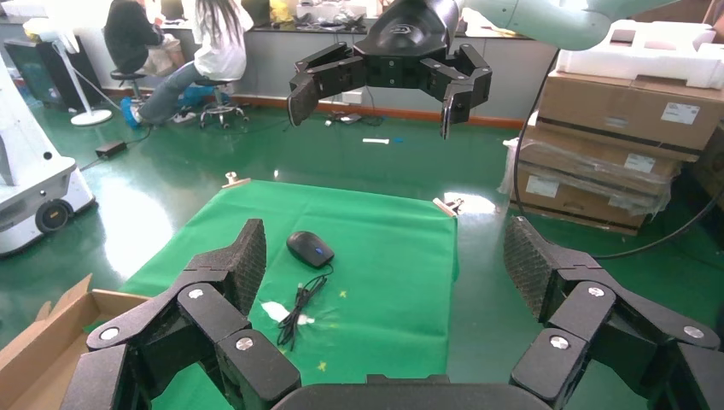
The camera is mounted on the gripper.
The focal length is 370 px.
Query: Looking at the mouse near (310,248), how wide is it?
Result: I'd put it at 2.3 inches.
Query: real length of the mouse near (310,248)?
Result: About 3.6 inches, I think.
